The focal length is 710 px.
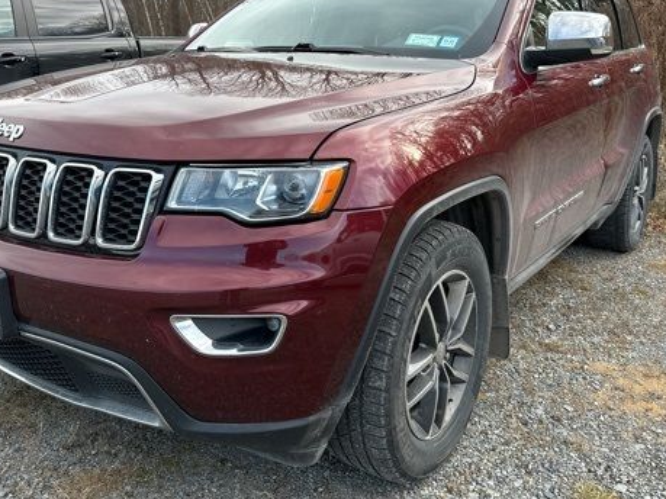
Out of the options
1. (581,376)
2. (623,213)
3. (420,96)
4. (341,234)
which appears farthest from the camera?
(623,213)

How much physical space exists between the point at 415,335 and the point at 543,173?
3.51ft

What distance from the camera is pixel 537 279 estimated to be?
4.25m

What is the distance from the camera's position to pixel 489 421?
8.91ft

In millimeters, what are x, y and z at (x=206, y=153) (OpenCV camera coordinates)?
(-317, -243, 1756)

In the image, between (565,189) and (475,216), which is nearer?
(475,216)

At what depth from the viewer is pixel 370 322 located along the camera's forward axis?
186 centimetres

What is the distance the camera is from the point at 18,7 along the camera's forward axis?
549 cm

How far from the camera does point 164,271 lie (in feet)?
5.62

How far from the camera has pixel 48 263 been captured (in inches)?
73.0

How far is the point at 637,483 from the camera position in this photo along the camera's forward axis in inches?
93.8

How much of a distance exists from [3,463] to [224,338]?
3.69 feet

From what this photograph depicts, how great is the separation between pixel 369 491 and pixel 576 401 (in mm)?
1060

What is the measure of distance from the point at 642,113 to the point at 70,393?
3.75 m

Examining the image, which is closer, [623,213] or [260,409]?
[260,409]

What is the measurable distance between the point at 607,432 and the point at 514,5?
1686 mm

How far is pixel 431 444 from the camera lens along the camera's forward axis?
229 cm

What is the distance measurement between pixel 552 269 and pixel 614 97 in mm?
1169

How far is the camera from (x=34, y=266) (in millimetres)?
1868

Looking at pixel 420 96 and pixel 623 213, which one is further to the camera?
pixel 623 213

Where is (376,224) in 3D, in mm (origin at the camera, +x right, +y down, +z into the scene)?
(111, -66, 1813)

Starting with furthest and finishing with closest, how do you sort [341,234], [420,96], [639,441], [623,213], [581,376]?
1. [623,213]
2. [581,376]
3. [639,441]
4. [420,96]
5. [341,234]

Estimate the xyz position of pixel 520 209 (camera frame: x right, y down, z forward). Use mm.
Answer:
(699, -150, 2664)
